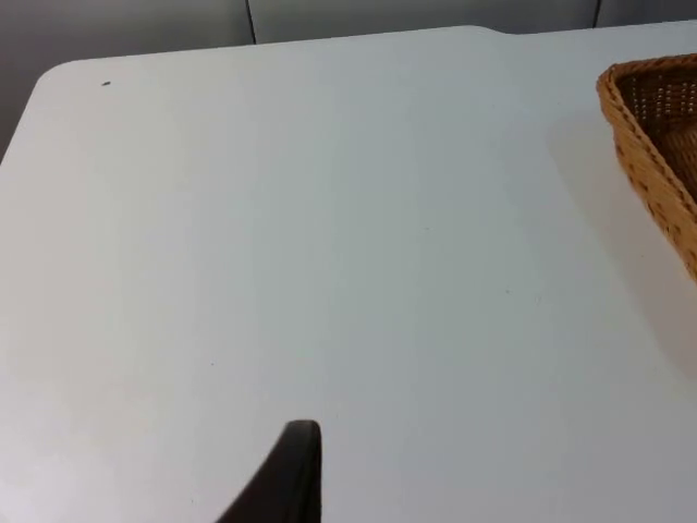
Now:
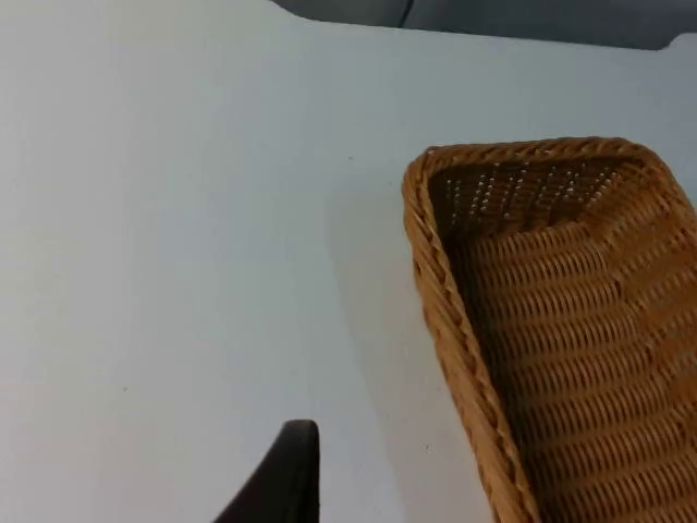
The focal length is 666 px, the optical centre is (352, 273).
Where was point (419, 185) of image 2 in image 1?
[610, 85]
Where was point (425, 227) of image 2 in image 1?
[617, 100]
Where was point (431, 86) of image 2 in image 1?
[623, 58]
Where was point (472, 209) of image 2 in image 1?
[657, 112]
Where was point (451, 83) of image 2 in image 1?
[638, 54]
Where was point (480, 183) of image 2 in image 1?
[660, 89]
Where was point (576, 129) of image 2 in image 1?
out of view
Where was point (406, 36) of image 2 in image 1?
[600, 33]
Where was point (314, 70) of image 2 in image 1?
[533, 60]
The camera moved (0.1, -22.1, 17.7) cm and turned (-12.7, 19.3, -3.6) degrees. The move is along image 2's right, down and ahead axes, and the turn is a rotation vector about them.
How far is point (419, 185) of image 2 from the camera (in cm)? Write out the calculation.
Same point in image 1: (610, 85)
Lens distortion: small
Without the rotation = (610, 85) rotated by (12.7, -19.3, 3.6) degrees = (400, -57)
Disparity in y = -57 − 185 = -242 px
Pixels from centre = -57 − 273 = -330 px
Depth = (focal length × move down − pixels from centre × move ahead) / disparity = (666 × (-22.1) − (-330) × 17.7) / (-242) = (-14718.6 − (-5841)) / (-242) = -8877.6 / (-242) = 36.7 cm
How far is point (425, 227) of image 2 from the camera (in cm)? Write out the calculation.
Same point in image 1: (617, 100)
Lens distortion: small
Without the rotation = (617, 100) rotated by (12.7, -19.3, 3.6) degrees = (405, -40)
Disparity in y = -40 − 227 = -267 px
Pixels from centre = -40 − 273 = -313 px
Depth = (focal length × move down − pixels from centre × move ahead) / disparity = (666 × (-22.1) − (-313) × 17.7) / (-267) = (-14718.6 − (-5540.1)) / (-267) = -9178.5 / (-267) = 34.4 cm
